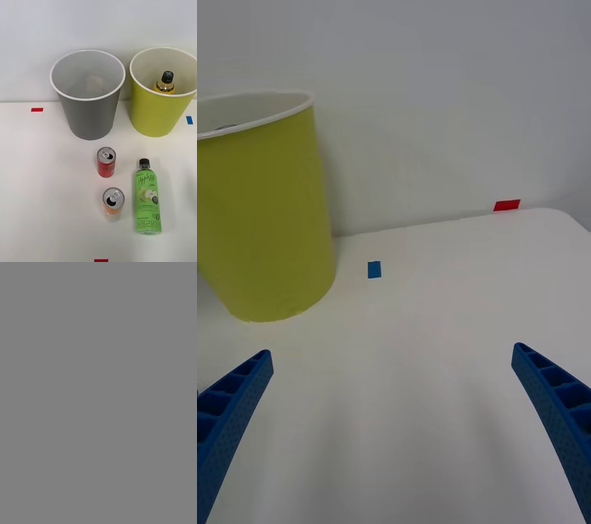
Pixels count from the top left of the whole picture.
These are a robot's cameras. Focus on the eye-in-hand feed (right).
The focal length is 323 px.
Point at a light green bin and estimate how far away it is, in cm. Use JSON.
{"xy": [259, 205], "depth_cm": 29.9}
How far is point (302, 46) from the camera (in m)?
0.368
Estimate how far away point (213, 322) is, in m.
0.404
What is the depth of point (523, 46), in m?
0.396
